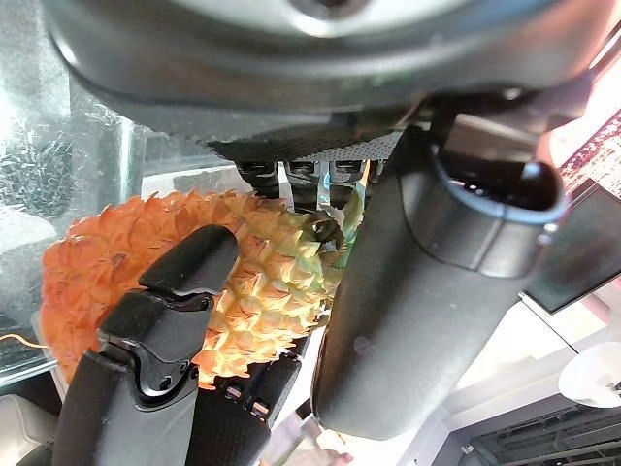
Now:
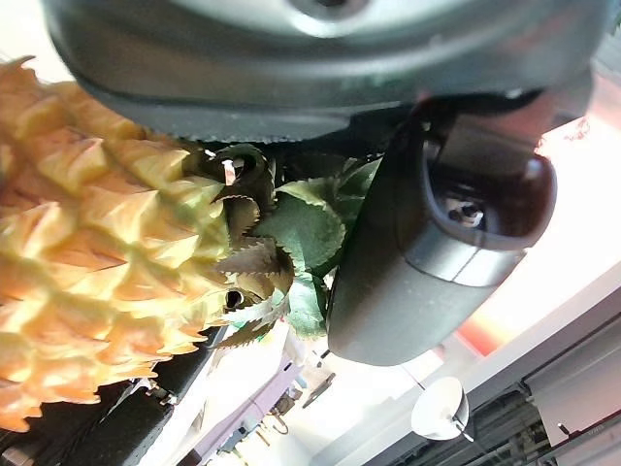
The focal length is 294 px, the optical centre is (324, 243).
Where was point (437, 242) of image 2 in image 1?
moved
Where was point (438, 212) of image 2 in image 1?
moved
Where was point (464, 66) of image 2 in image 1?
on the gripper
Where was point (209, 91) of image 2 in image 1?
on the gripper
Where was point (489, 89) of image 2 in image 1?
on the gripper
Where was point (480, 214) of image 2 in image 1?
moved
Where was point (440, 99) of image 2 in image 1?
on the gripper
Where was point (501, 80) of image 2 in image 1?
on the gripper
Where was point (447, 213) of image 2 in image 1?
moved
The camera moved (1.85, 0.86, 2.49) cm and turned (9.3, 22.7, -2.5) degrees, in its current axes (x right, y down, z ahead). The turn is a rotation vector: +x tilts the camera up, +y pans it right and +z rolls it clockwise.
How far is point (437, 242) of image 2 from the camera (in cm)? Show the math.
Match in image 1: it moved, so can't triangulate
Depth by eye ≈ 5.2 cm
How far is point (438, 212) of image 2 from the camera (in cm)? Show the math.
Match in image 1: it moved, so can't triangulate
Depth by eye ≈ 5.1 cm
